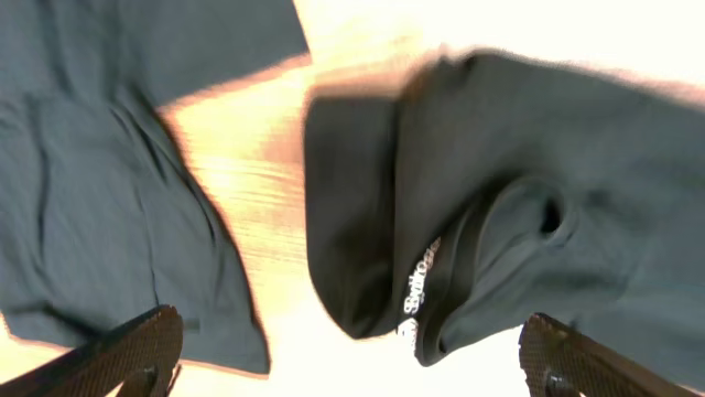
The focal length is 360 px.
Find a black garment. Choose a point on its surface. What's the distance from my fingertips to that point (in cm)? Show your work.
Where the fingertips would meet: pixel (350, 326), depth ≈ 9.5 cm
Black garment: pixel (530, 161), depth ≈ 23.2 cm
Forward = object depth − fingertip depth = 23.2 − 9.5 = 13.7 cm
Right of the fingertips ≈ 11.6 cm
Down from the fingertips ≈ -5.8 cm
Total distance = √(forward² + right² + down²) = √(13.7² + 11.6² + (-5.8)²) = 18.9 cm
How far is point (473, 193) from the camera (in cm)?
23.0
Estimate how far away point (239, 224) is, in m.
0.295
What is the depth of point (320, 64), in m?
0.246
